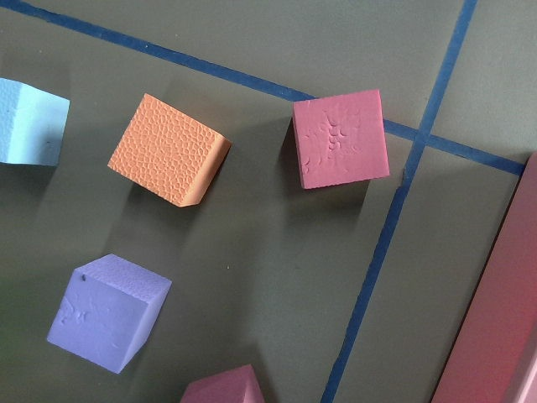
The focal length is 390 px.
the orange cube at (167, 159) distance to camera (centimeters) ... 27.4
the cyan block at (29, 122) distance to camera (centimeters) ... 29.3
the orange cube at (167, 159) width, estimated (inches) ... 3.0
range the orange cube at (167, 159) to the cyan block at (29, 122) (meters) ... 0.115
